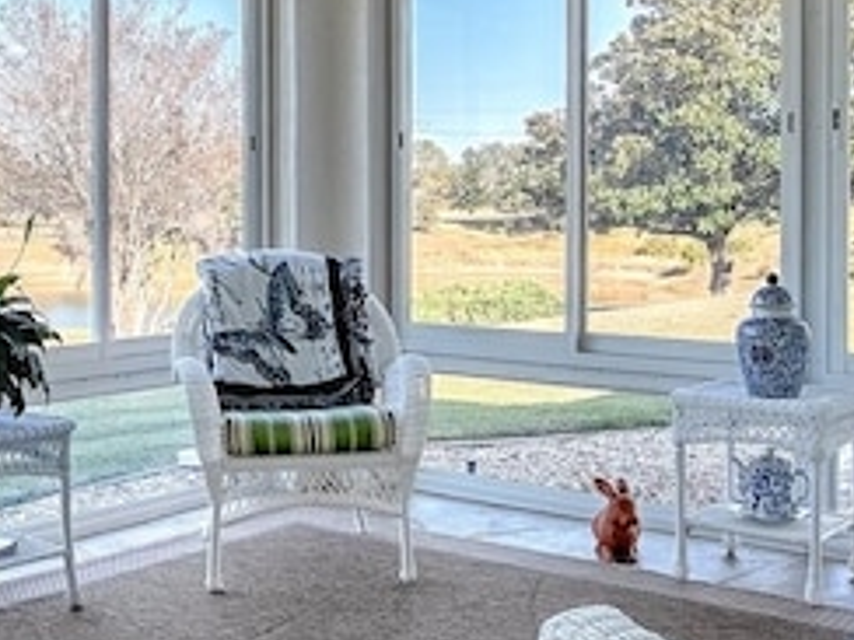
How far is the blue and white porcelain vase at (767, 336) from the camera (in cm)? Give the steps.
Edges: (767, 273), (781, 399)
Real span ≈ 36.4 cm
Span in pixels = sqrt((781 - 767)^2 + (399 - 273)^2) = 127 px
Focal length ≈ 1240 px
Distance from the camera = focal length * real span / span in pixels = 1240 * 36.4 / 127 = 355.4 cm
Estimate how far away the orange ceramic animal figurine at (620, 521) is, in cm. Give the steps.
Edges: (616, 476), (616, 565)
Real span ≈ 27.8 cm
Span in pixels = 565 - 476 = 89 px
Distance from the camera = focal length * real span / span in pixels = 1240 * 27.8 / 89 = 387.3 cm
